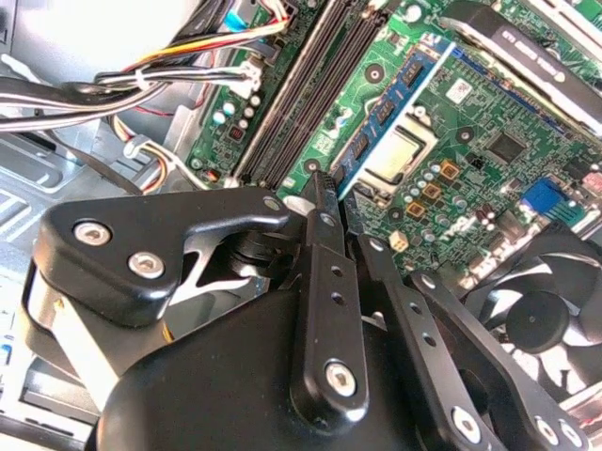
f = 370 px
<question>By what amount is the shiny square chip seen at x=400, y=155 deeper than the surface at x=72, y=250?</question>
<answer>18.5 centimeters</answer>
